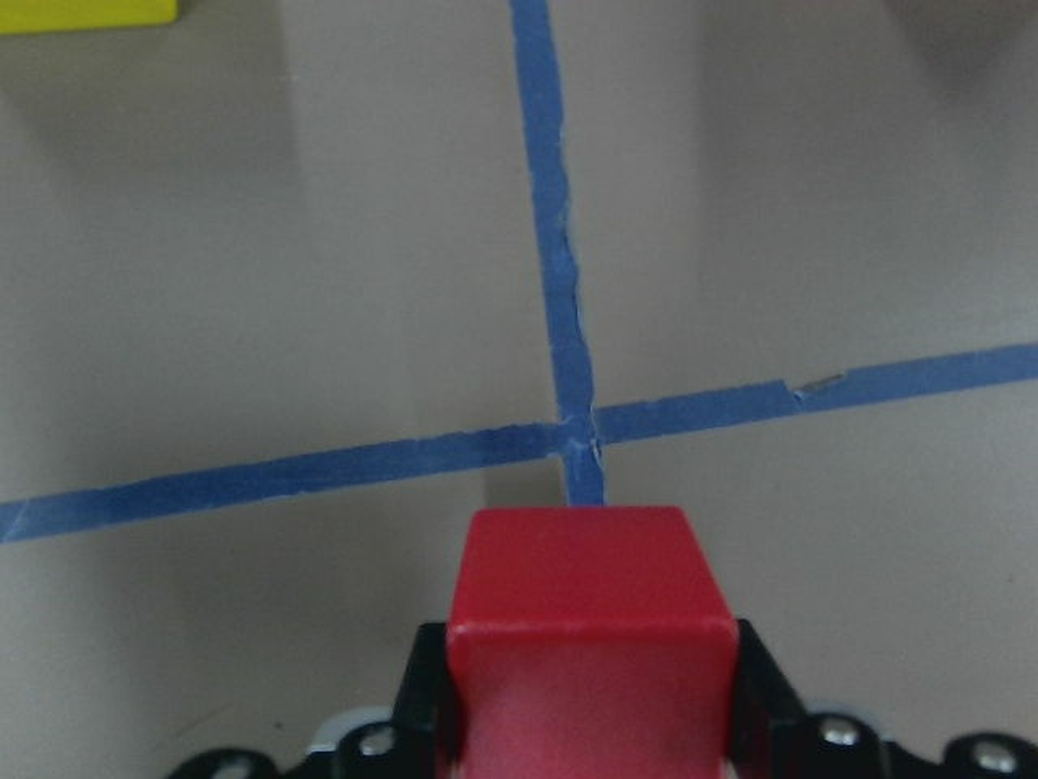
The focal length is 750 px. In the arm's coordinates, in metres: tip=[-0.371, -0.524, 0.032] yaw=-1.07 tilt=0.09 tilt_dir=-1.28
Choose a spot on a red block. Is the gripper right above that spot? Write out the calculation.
Red block: pixel (592, 641)
Where the gripper would land: (581, 662)
Error right in the picture ≈ -0.001 m
Error up in the picture ≈ 0.015 m
Picture right, in the arm's axes = (cos(yaw), sin(yaw)) = (cos(-1.07), sin(-1.07)) = (0.480, -0.877)
Picture up, in the arm's axes = (-sin(yaw), cos(yaw)) = (0.877, 0.480)
Move = error right × picture right + error up × picture up = -0.001 × (0.480, -0.877) + 0.015 × (0.877, 0.480) = (0.013, 0.008) m
Target = tip + move = (-0.371, -0.524) + (0.013, 0.008) = (-0.358, -0.516) m
Distance to move = √(0.013² + 0.008²) = 0.015 m
Lined up (within 0.02 m)? 0.015 < 0.02, so yes
